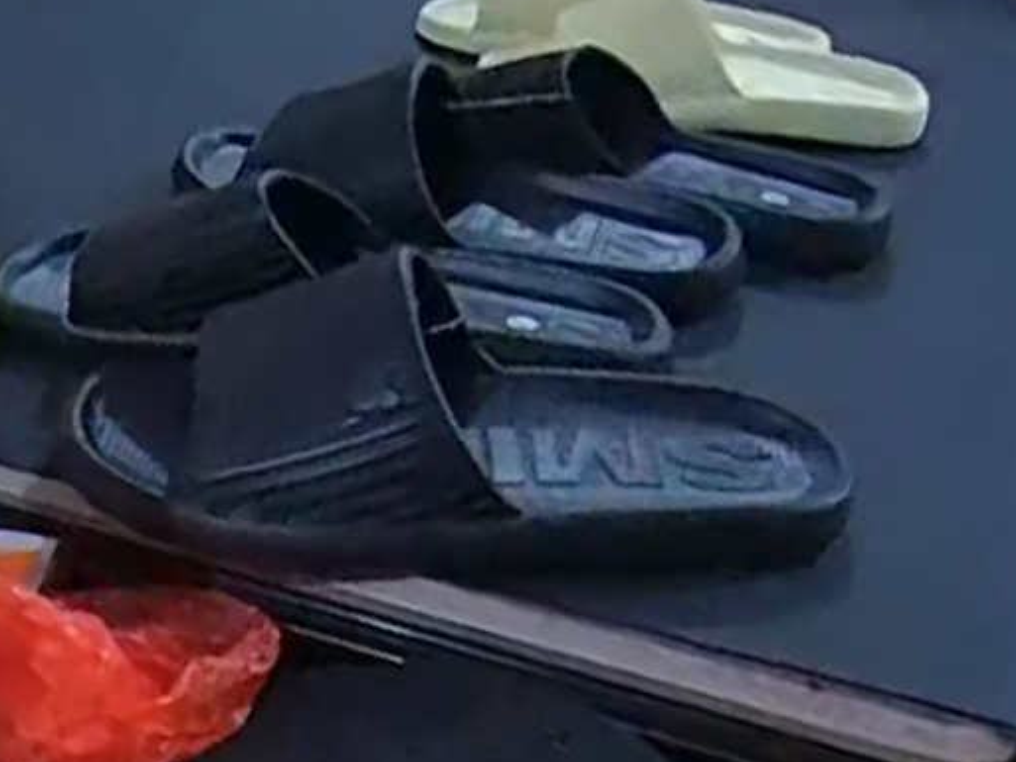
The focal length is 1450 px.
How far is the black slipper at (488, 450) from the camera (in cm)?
50.2
